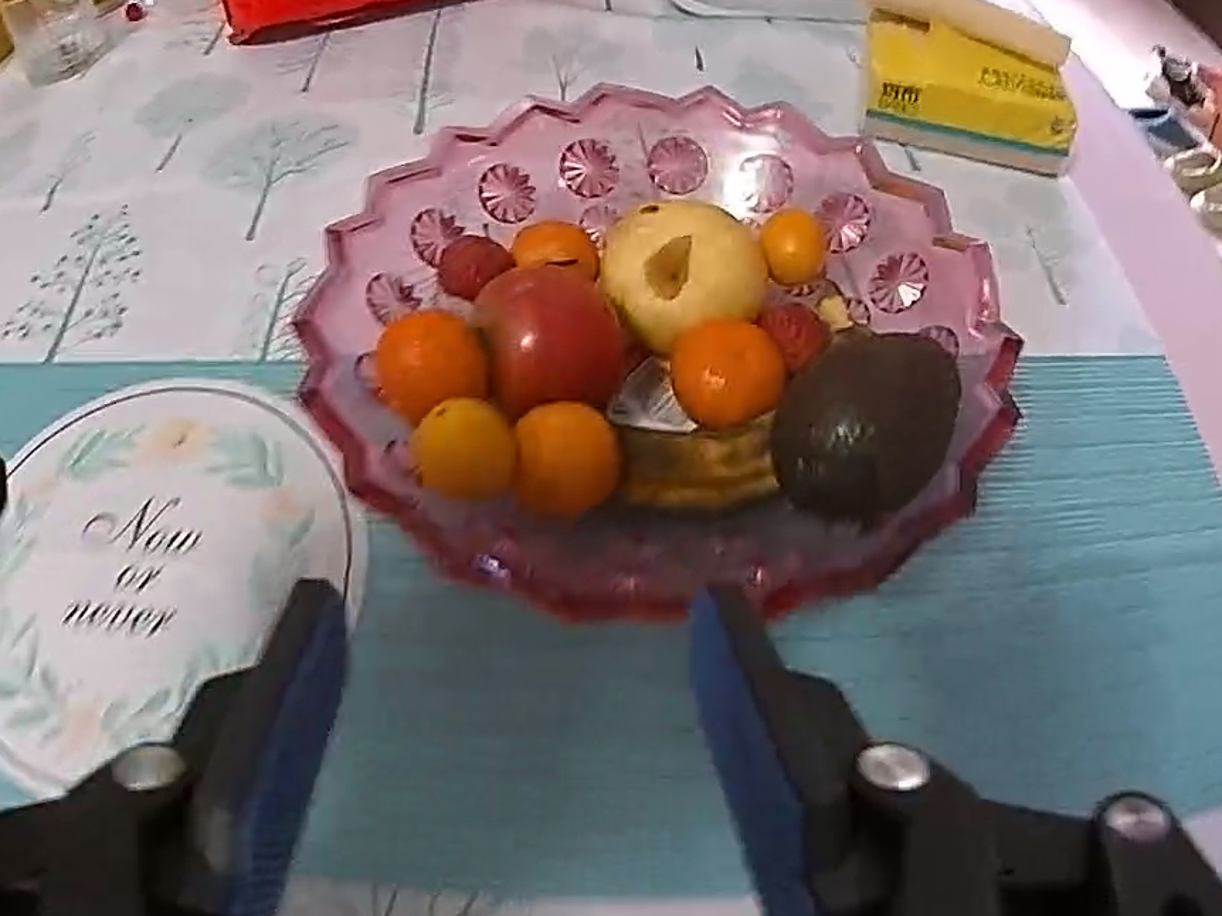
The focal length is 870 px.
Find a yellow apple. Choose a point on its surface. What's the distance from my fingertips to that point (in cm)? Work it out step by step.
Where the fingertips would meet: pixel (523, 612), depth ≈ 12.9 cm
Yellow apple: pixel (682, 264), depth ≈ 35.1 cm
Ahead = object depth − fingertip depth = 35.1 − 12.9 = 22.2 cm
Right of the fingertips ≈ 6.7 cm
Down from the fingertips ≈ -8.1 cm
Straight-line distance = √(ahead² + right² + down²) = √(22.2² + 6.7² + (-8.1)²) = 24.6 cm
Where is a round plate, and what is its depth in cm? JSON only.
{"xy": [162, 521], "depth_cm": 34.7}
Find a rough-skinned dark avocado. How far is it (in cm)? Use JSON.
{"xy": [864, 424], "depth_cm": 24.9}
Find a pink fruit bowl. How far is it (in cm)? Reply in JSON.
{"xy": [587, 162], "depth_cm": 40.7}
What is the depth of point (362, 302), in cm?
34.3
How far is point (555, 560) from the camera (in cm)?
26.9
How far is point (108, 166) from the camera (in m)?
0.53
